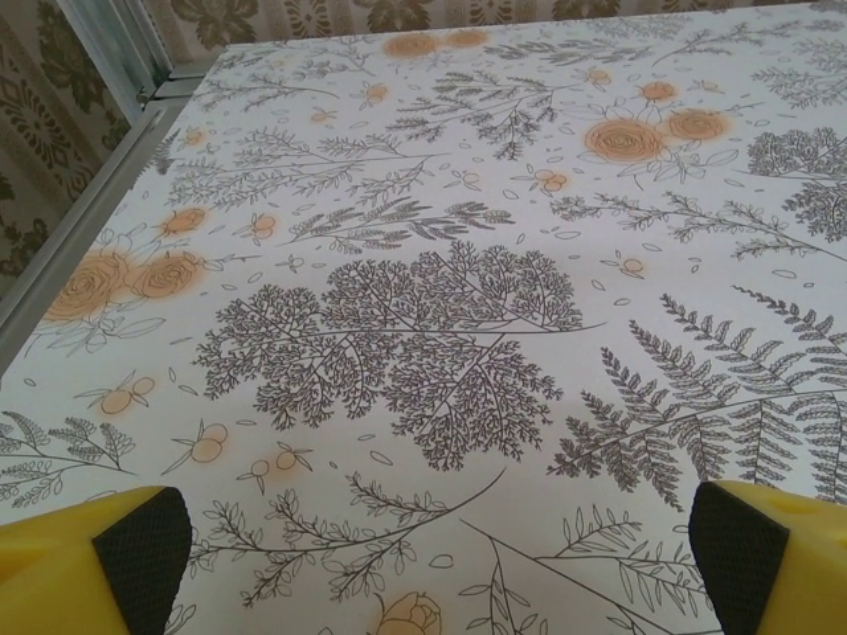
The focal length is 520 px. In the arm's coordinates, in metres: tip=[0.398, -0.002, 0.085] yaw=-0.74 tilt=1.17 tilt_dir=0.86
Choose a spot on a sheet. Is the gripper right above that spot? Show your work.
Sheet: at (437, 303)
Going straight down, the gripper lands at: (458, 600)
Gap right in the image ≈ -0.003 m
Gap up in the image ≈ 0.111 m
Image right, in the arm's axes = (cos(yaw), sin(yaw)) = (cos(-0.74), sin(-0.74)) = (0.738, -0.674)
Image up, in the arm's axes = (-sin(yaw), cos(yaw)) = (0.674, 0.738)
Move = gap right × image right + gap up × image up = -0.003 × (0.738, -0.674) + 0.111 × (0.674, 0.738) = (0.073, 0.084) m
Goal = tip + move = (0.398, -0.002) + (0.073, 0.084) = (0.471, 0.082) m
Distance to move = √(0.073² + 0.084²) = 0.111 m
Lined up (within 0.02 m)? 0.111 ≥ 0.02, so no
